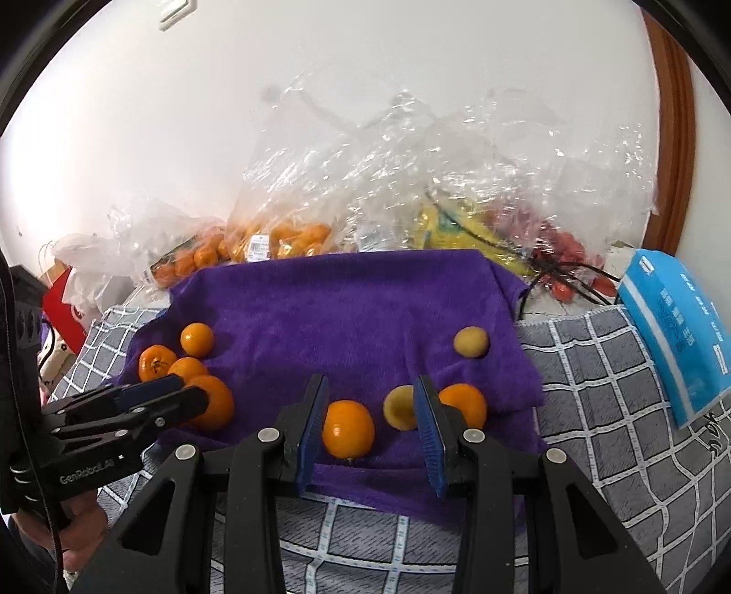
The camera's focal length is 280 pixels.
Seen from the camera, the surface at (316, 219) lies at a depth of 341 mm.
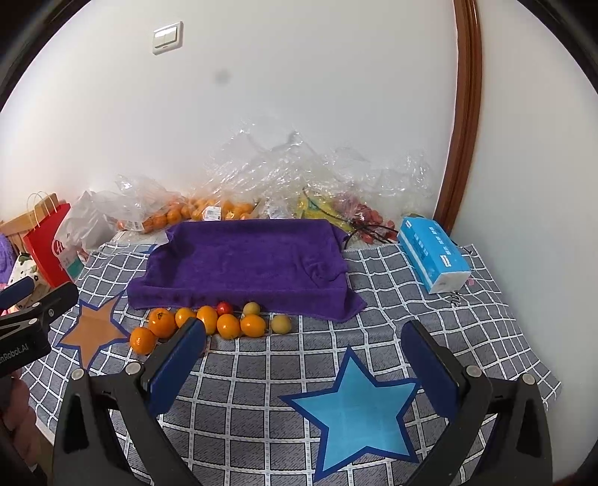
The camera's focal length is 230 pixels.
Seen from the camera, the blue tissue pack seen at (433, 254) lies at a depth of 351 mm.
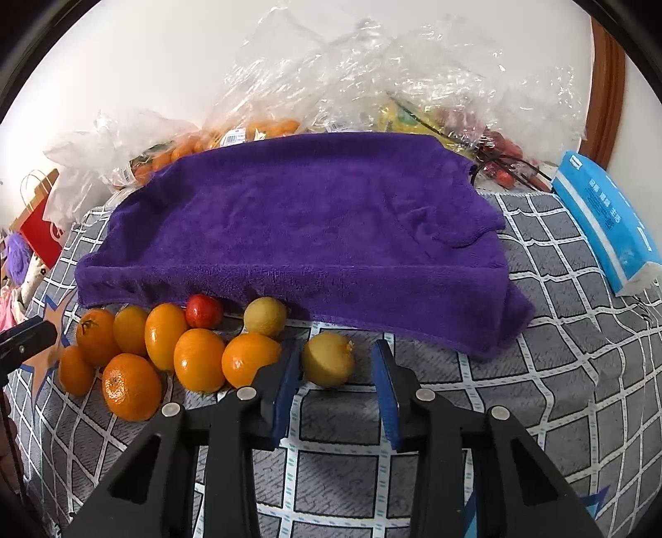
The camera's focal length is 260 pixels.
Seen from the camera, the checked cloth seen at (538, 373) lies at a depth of 102 mm.
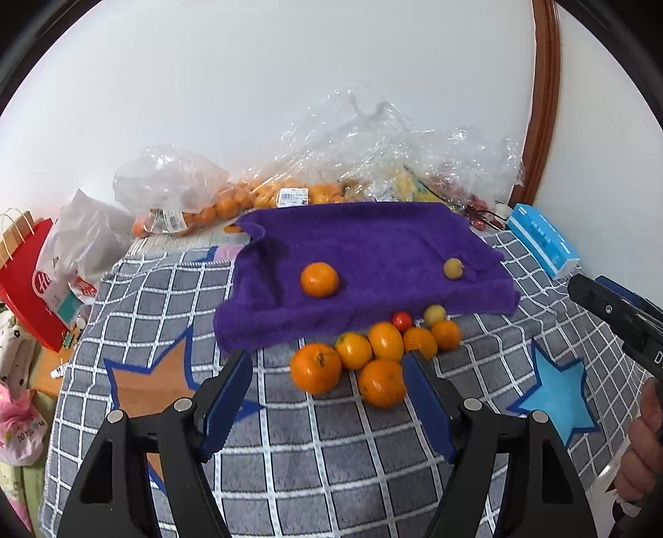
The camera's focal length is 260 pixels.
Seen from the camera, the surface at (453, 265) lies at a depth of 304 mm.
